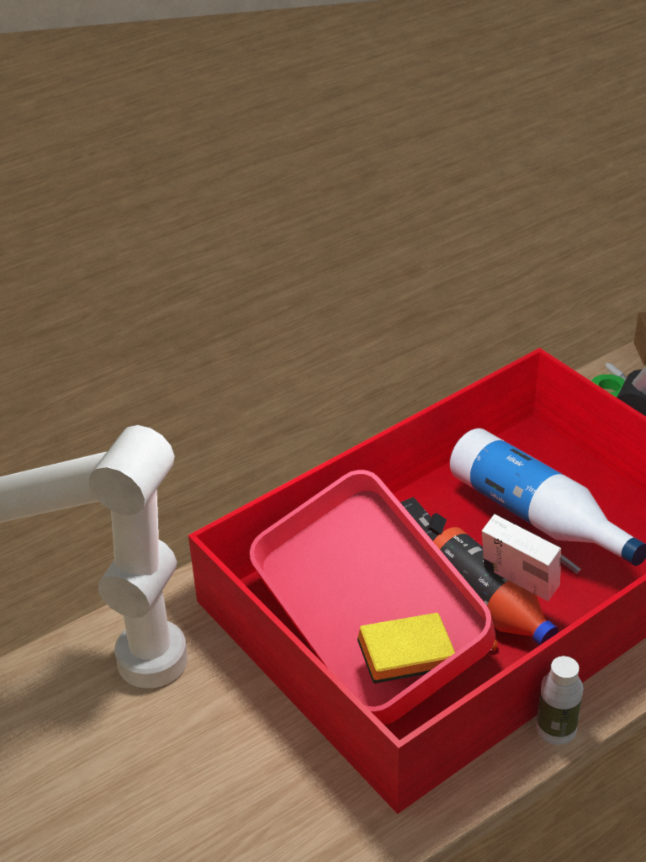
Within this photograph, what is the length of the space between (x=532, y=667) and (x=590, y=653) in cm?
11.4

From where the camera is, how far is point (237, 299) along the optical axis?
132.37 inches

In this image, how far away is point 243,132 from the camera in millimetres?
4060

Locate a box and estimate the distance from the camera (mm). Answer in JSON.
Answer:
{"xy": [521, 557], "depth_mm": 1519}

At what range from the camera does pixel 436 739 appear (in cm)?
138.4

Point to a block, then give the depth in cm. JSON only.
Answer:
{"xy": [436, 524], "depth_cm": 164.5}

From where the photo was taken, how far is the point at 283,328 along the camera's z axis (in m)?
3.258

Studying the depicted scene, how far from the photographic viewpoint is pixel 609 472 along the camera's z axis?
1824mm

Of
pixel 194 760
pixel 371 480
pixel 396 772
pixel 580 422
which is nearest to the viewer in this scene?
pixel 396 772

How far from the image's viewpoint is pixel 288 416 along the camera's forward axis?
117.91 inches

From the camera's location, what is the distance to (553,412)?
188.2 centimetres

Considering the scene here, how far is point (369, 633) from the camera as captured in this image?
4.920 feet

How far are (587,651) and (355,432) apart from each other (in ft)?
4.841

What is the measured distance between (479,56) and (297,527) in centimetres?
316.7

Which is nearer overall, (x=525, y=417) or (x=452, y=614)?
(x=452, y=614)

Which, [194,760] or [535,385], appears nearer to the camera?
[194,760]

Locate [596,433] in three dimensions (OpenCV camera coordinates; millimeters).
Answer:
(385, 3, 1822)

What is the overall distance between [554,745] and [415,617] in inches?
8.44

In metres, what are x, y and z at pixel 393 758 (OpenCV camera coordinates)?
(0.074, 0.344, 1.363)
